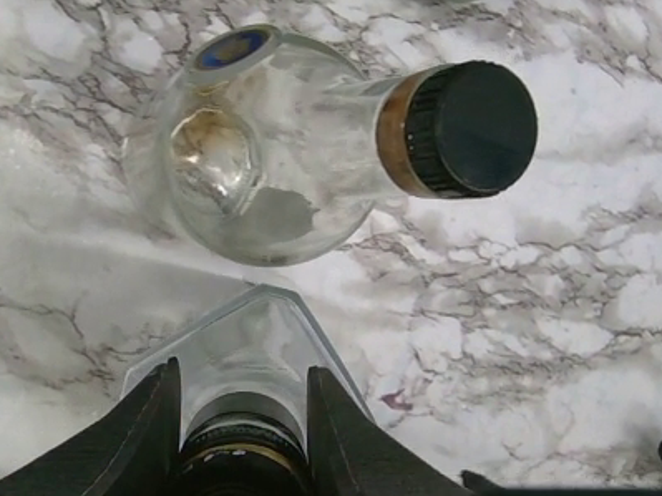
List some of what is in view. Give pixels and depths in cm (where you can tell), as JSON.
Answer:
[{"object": "round clear bottle", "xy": [251, 165]}, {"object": "black cap", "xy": [468, 128], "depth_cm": 13.8}]

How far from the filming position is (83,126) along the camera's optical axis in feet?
1.116

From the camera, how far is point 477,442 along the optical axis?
0.476 meters

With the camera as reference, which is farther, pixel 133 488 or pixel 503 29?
pixel 503 29

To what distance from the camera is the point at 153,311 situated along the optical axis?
0.365 meters

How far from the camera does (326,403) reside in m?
0.116

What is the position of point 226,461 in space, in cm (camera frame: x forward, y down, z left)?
(10.7, 3.6, 1.8)

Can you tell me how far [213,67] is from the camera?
0.733ft

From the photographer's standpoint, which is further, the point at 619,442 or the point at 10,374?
the point at 619,442

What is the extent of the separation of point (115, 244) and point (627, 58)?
388mm

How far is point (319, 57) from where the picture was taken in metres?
0.210

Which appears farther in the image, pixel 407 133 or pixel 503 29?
pixel 503 29

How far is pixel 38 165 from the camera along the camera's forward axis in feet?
1.089

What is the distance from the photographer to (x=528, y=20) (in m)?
0.458

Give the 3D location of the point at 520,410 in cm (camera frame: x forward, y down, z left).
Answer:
(49.0, 12.2, -14.1)

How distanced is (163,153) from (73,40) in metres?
0.140

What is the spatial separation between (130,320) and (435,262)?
0.205 m

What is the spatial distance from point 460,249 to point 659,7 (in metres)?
0.239
